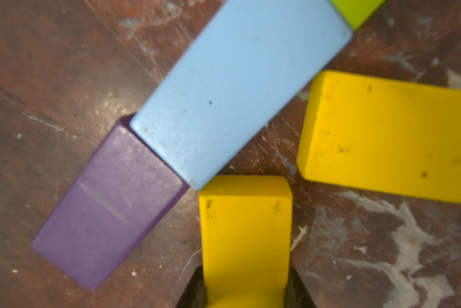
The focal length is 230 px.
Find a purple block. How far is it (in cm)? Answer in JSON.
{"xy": [127, 188], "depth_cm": 7.3}
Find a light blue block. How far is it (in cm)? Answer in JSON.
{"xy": [276, 33], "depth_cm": 5.8}
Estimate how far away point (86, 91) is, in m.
0.081
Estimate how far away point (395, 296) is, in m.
0.095
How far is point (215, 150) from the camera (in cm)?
6.8
